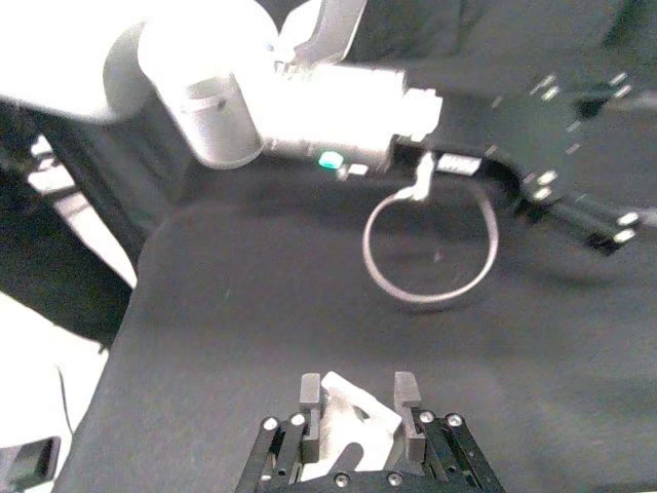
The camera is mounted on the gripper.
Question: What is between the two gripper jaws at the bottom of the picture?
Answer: A pale, irregularly shaped item

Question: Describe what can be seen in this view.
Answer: A white and silver robot arm with a green light and a looped cable reaches in from the upper left over a dark grey surface. At the bottom, a pair of black gripper jaws is next to a pale, irregularly shaped item. Dark fabric hangs in the background.

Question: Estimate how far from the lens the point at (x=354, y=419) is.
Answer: Roughly 18.0 cm from the viewpoint.

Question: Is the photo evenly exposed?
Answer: No, the upper left is badly overexposed while other areas are dark.

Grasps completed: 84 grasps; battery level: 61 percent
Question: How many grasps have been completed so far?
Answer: So far, 84 grasps have been completed.

